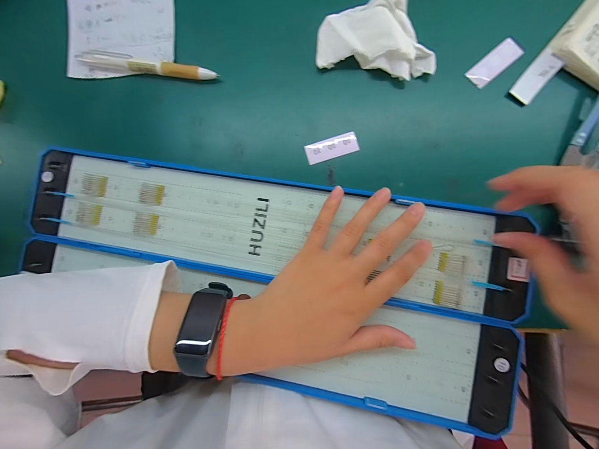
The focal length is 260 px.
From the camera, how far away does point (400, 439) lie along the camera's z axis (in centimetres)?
21.2

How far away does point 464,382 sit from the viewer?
20.9 cm

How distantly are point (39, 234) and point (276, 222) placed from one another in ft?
0.752

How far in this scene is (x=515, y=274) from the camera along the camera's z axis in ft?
0.662

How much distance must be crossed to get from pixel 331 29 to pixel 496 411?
1.124 ft

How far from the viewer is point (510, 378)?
0.655ft

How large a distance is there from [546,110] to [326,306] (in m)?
0.252

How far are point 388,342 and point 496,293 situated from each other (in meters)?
0.098

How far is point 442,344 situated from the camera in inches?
8.41

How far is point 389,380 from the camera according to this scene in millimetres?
216

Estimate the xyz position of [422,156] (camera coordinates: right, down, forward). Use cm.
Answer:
(10.9, -6.0, 22.6)

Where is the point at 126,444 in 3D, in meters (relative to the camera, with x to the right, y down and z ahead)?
(-0.129, 0.164, 0.191)

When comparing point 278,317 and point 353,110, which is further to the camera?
point 353,110

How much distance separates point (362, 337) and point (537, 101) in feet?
0.814

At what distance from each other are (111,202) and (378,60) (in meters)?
0.278

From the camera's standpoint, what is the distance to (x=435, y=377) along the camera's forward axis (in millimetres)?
213

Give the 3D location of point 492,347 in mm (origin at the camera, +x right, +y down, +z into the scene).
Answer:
(155, 99, 205)

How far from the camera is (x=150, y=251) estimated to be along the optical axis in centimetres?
23.8

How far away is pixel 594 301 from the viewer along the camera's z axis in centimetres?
13.5

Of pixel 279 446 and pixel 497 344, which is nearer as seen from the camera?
pixel 279 446

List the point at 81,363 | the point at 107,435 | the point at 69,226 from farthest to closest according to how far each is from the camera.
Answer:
the point at 69,226, the point at 107,435, the point at 81,363

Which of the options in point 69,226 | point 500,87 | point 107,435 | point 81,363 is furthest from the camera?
point 69,226
